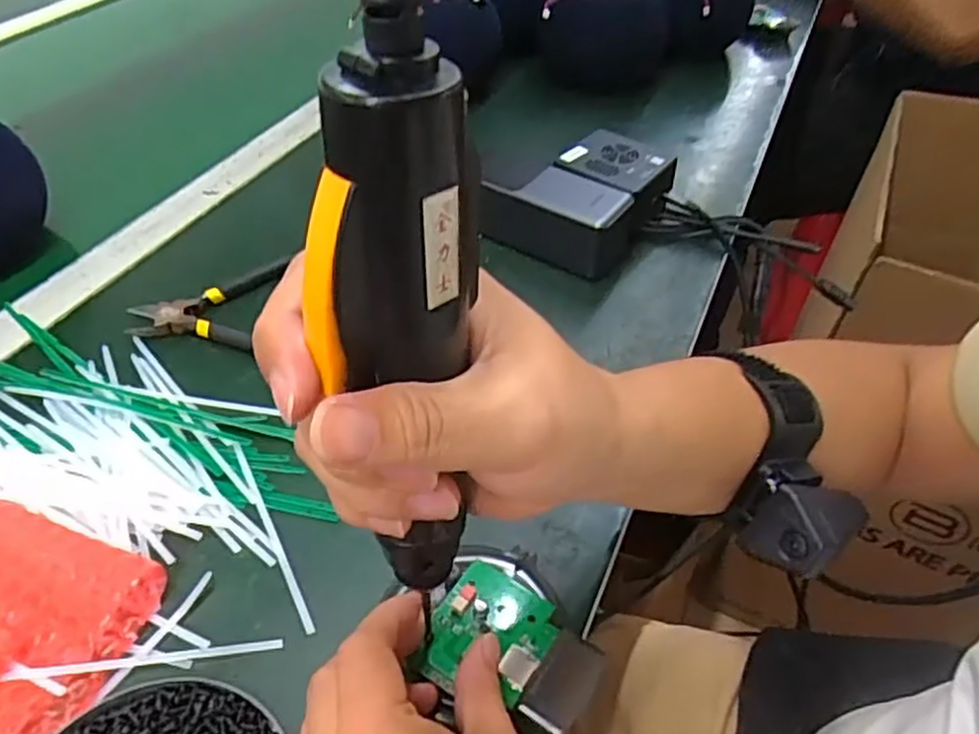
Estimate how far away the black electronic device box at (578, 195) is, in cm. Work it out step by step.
Opposite edges: (479, 190), (670, 190)
Actual span ~ 15.2 cm
Span in the image = 670 - 479 = 191 px
Focal length ~ 700 px
Distance = focal length * actual span / span in the image = 700 * 15.2 / 191 = 55.7 cm
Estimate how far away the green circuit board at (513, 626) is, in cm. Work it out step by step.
Opposite edges: (516, 578), (447, 694)
Actual span ~ 6.1 cm
Span in the image = sqrt((516 - 447)**2 + (694 - 578)**2) = 135 px
Distance = focal length * actual span / span in the image = 700 * 6.1 / 135 = 31.6 cm
